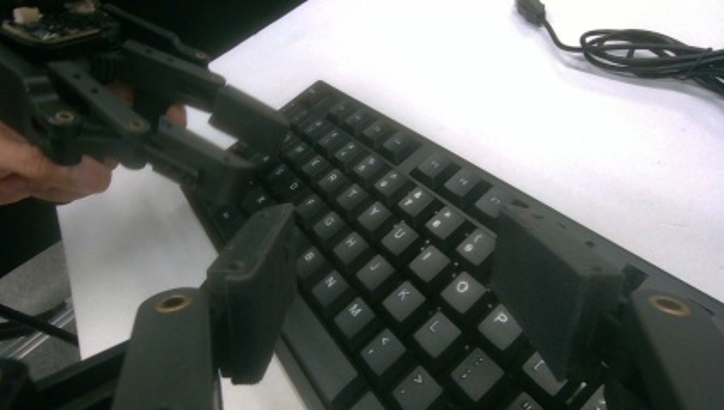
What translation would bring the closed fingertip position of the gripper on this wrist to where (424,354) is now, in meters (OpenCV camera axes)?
(0.014, 0.049, 0.024)

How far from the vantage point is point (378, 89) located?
0.935 ft

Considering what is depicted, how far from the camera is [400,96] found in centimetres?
27.1

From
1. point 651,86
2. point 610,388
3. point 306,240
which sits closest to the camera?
point 610,388

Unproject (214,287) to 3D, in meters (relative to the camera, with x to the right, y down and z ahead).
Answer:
(-0.027, 0.015, 0.069)

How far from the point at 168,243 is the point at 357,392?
17.1 cm

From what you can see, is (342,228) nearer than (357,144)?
Yes

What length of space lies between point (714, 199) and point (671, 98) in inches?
2.75

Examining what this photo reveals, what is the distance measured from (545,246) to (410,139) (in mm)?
137

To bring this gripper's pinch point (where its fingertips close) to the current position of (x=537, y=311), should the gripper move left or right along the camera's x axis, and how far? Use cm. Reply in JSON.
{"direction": "right", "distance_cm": 3.0}

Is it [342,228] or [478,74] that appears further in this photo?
[478,74]

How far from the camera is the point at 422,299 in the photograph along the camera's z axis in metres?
0.148

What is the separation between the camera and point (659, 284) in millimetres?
126

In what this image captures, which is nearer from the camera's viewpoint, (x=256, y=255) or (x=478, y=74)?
(x=256, y=255)

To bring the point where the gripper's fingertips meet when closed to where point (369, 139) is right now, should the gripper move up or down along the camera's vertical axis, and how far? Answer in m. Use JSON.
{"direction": "up", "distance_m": 0.045}

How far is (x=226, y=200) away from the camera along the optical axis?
0.548 ft

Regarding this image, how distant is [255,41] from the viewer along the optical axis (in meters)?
0.404

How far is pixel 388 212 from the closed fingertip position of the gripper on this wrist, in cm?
6.8

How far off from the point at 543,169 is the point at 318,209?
0.397ft

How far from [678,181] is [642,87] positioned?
71mm

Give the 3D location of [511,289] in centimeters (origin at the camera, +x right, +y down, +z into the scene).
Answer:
(3.7, 2.1, 9.2)

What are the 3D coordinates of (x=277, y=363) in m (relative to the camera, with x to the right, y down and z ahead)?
(-0.039, 0.073, 0.172)

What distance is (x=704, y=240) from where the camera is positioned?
0.498ft

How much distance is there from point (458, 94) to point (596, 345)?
8.34 inches

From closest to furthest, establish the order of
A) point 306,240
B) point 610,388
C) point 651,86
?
point 610,388
point 306,240
point 651,86

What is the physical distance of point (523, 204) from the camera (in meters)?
0.162

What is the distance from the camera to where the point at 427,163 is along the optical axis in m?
0.191
